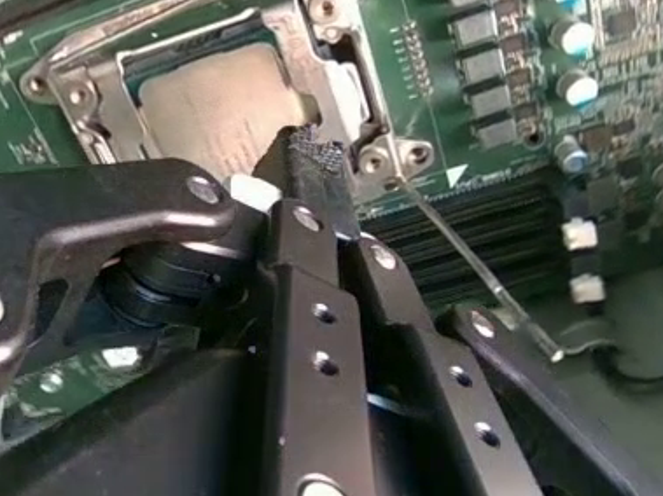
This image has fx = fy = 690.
<question>How long would a straight line from pixel (x=326, y=495) to pixel (x=202, y=89) be?
1: 24.1 cm 2: 13.4 cm 3: 7.4 cm 4: 4.1 cm</question>
<answer>2</answer>
<question>How long would a straight line from pixel (x=228, y=30) to pixel (x=301, y=119) be?
1: 1.4 cm 2: 3.1 cm</question>
<answer>2</answer>
<question>How long would a straight line from pixel (x=21, y=34) to pixel (x=357, y=103) be?
1: 9.1 cm 2: 5.5 cm</question>
<answer>1</answer>
